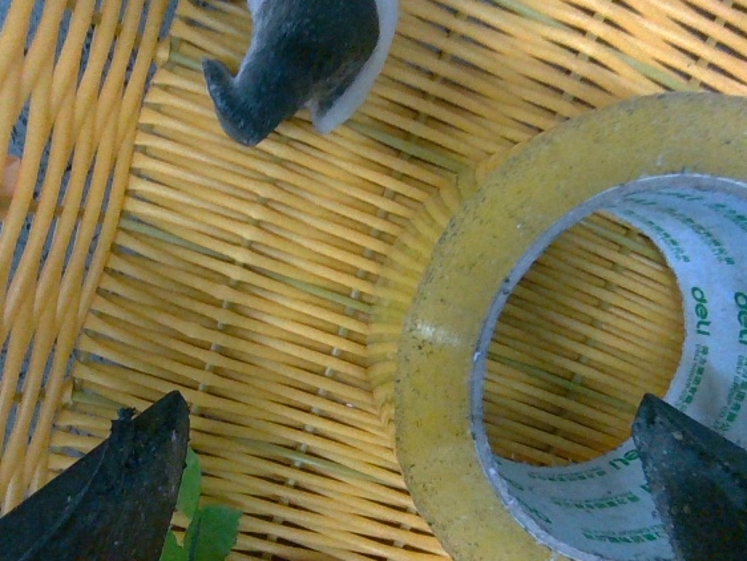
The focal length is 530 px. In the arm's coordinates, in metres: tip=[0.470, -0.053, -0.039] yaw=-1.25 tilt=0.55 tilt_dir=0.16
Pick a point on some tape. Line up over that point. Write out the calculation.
Tape: at (464, 388)
Spot straight below the gripper: (410, 412)
Error right in the image ≈ 0.009 m
Error up in the image ≈ 0.005 m
Image right, in the arm's axes = (cos(yaw), sin(yaw)) = (cos(-1.25), sin(-1.25)) = (0.315, -0.949)
Image up, in the arm's axes = (-sin(yaw), cos(yaw)) = (0.949, 0.315)
Move = error right × image right + error up × image up = 0.009 × (0.315, -0.949) + 0.005 × (0.949, 0.315) = (0.008, -0.007) m
Target = tip + move = (0.470, -0.053) + (0.008, -0.007) = (0.478, -0.060) m
Distance to move = √(0.008² + (-0.007)²) = 0.011 m
Lined up to begin with (within 0.02 m)? 0.011 < 0.02, so yes
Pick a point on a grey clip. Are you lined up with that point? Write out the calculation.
Grey clip: at (299, 49)
Spot straight below the gripper: (410, 412)
Error right in the image ≈ -0.023 m
Error up in the image ≈ 0.067 m
Image right, in the arm's axes = (cos(yaw), sin(yaw)) = (cos(-1.25), sin(-1.25)) = (0.315, -0.949)
Image up, in the arm's axes = (-sin(yaw), cos(yaw)) = (0.949, 0.315)
Move = error right × image right + error up × image up = -0.023 × (0.315, -0.949) + 0.067 × (0.949, 0.315) = (0.056, 0.043) m
Target = tip + move = (0.470, -0.053) + (0.056, 0.043) = (0.526, -0.010) m
Distance to move = √(0.056² + 0.043²) = 0.071 m
Lined up (within 0.02 m)? 0.071 ≥ 0.02, so no
